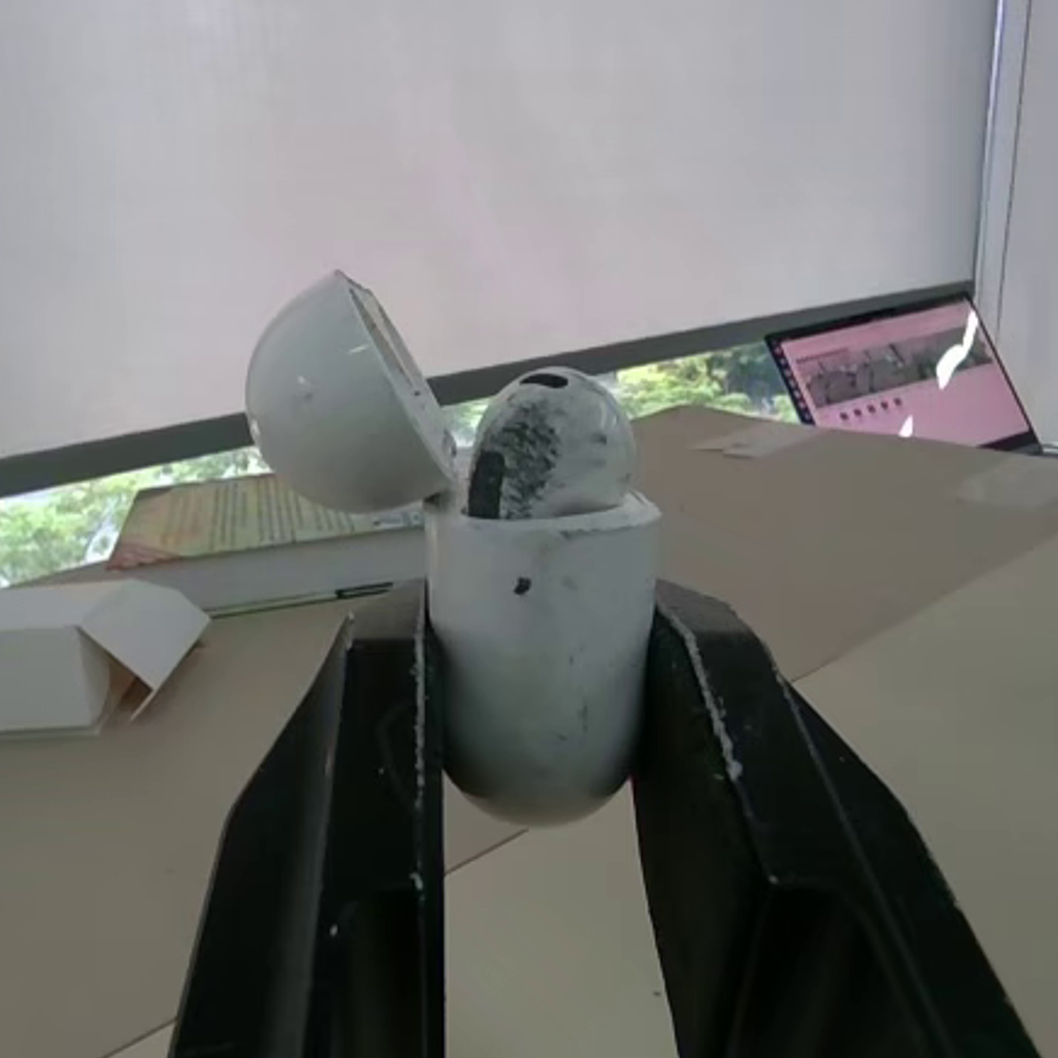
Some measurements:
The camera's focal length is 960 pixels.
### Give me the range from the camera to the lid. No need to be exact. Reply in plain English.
Looks like 8 centimeters.

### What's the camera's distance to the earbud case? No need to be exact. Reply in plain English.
That's 8 centimeters.

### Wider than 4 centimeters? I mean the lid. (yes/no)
No.

